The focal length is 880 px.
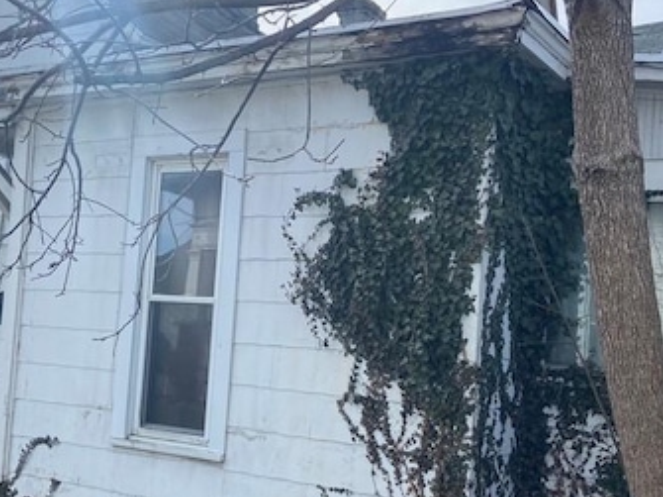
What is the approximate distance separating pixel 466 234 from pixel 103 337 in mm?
2630

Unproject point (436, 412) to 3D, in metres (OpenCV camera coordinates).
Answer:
(0.59, 0.93, 4.94)

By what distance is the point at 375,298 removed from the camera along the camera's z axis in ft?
17.0

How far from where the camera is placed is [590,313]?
550 cm

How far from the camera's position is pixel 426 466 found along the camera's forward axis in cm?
493

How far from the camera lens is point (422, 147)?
5.19 m

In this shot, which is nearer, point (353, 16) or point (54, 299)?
point (54, 299)

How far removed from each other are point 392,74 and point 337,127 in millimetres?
479

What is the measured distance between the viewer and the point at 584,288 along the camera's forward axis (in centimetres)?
557

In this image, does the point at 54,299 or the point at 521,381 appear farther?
the point at 54,299

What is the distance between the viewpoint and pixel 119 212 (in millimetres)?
6275

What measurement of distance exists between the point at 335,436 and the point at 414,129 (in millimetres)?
1875

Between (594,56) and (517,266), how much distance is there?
1389mm

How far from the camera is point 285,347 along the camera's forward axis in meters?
5.47

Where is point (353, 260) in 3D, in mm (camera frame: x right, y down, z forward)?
(126, 75, 5285)

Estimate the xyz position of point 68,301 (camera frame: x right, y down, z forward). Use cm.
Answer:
(-197, 40, 642)

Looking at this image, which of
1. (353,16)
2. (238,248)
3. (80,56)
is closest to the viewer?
(80,56)

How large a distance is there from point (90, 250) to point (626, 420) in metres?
3.96

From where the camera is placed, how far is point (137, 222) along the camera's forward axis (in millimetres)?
6151

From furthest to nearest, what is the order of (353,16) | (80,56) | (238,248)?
(353,16) → (238,248) → (80,56)

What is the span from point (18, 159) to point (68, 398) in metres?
1.98

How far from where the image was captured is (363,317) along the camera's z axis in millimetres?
5216
